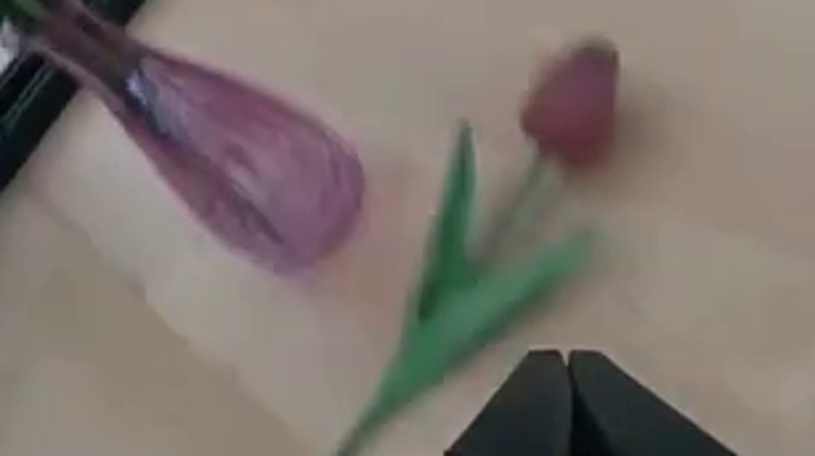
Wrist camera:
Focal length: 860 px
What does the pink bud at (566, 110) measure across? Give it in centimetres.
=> Approx. 3.1 cm.
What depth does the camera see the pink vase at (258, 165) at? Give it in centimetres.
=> Approx. 33.4 cm.
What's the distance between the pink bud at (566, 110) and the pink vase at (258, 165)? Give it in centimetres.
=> Approx. 12.3 cm.
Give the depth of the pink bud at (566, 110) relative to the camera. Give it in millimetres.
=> Approx. 301 mm.
